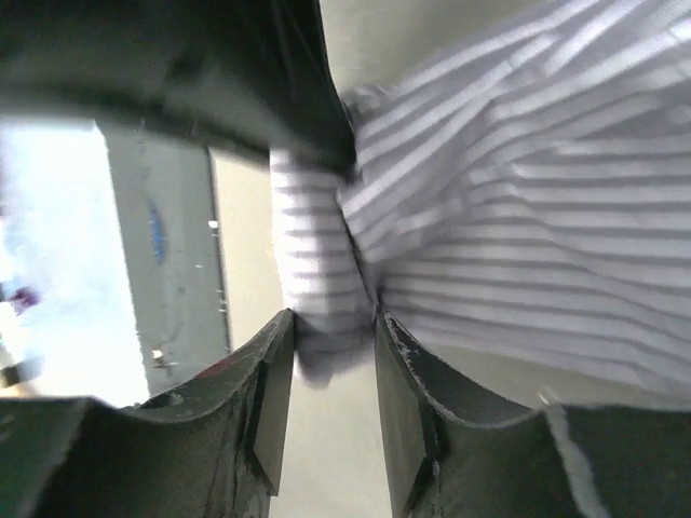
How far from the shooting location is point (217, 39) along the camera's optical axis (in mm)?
71

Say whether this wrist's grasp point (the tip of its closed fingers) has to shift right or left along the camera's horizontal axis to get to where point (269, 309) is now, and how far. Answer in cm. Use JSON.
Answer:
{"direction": "left", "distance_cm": 3.7}

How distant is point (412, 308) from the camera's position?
0.527 feet

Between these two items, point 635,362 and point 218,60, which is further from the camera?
point 635,362

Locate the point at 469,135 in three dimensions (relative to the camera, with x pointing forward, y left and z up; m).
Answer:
(0.125, -0.037, 0.038)

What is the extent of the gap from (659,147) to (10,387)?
782 millimetres

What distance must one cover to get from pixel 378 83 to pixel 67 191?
0.315 m

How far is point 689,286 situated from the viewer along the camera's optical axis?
11.1cm

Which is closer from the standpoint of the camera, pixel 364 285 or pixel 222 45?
pixel 222 45

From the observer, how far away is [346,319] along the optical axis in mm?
149

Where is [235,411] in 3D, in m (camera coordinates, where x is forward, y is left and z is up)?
(0.068, 0.018, -0.024)

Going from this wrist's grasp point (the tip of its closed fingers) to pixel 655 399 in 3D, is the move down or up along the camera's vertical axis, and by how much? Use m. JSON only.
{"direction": "down", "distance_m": 0.020}

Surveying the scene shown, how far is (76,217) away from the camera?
0.352 meters

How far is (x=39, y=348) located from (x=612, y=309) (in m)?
0.616

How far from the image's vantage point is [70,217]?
1.182ft

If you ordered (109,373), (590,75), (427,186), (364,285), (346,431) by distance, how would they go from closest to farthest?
(590,75) < (427,186) < (364,285) < (346,431) < (109,373)

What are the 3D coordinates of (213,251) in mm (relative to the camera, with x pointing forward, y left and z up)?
(246, 77, 6)

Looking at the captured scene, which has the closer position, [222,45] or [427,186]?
[222,45]

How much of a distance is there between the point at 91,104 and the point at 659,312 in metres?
0.145

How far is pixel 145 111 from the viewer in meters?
0.084

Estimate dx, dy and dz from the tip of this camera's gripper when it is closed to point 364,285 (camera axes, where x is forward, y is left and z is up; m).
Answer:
(0.006, -0.011, 0.012)

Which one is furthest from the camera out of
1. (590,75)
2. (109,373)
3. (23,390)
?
(23,390)

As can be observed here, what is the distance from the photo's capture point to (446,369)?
94mm

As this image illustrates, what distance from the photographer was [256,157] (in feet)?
0.412

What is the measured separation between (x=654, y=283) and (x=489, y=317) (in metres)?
0.049

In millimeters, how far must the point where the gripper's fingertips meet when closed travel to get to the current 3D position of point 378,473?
98
